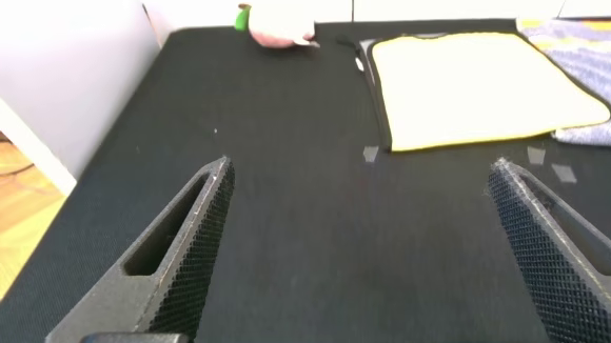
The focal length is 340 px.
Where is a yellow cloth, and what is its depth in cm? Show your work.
Location: (474, 88)
Edges: (381, 96), (565, 75)
Apparent size = √((565 − 381)² + (96 − 75)²) = 185 px
Physical size ≈ 27.3 cm
Depth = focal length × physical size ÷ apparent size = 340 × 27.3 ÷ 185 = 50.2 cm
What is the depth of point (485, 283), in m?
0.313
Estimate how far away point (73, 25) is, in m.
0.447
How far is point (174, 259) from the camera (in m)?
0.080
